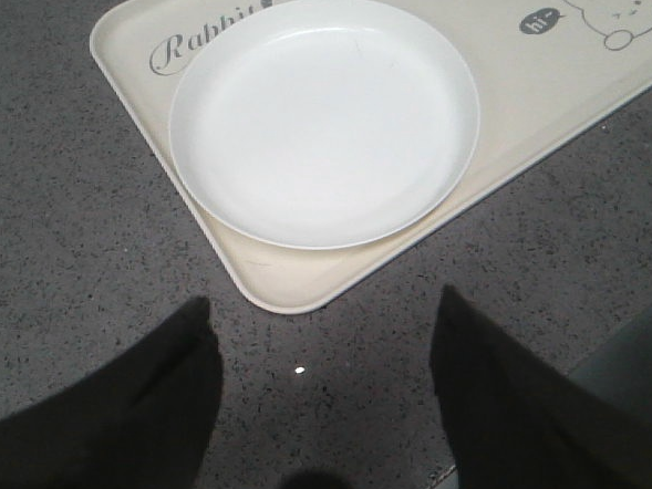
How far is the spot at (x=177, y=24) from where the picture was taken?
approx. 38 cm
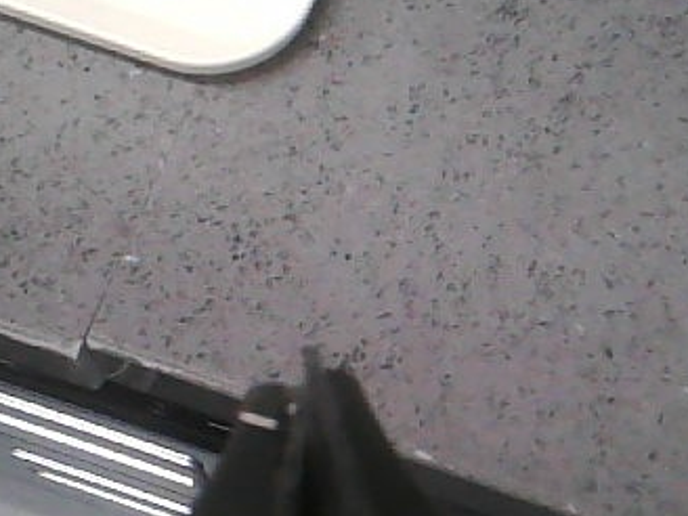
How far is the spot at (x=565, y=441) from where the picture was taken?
approx. 28 cm
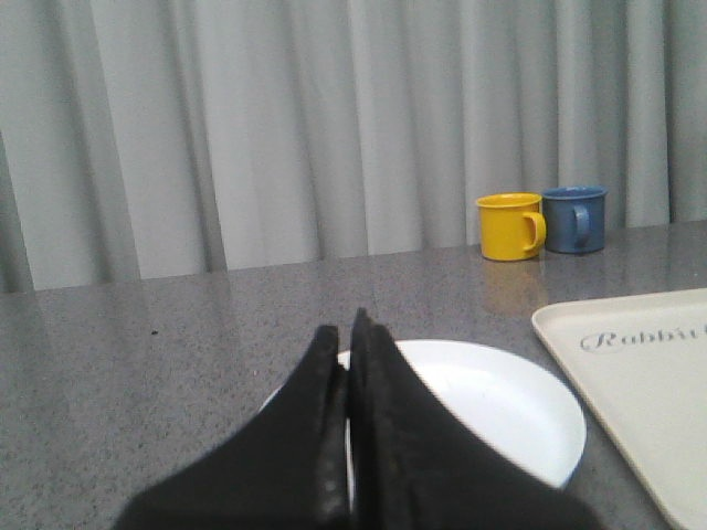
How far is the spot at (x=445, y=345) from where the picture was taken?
approx. 39 cm
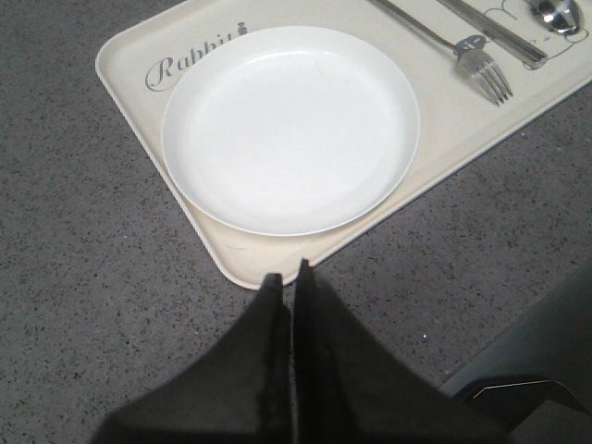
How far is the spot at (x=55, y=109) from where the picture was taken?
approx. 37 cm
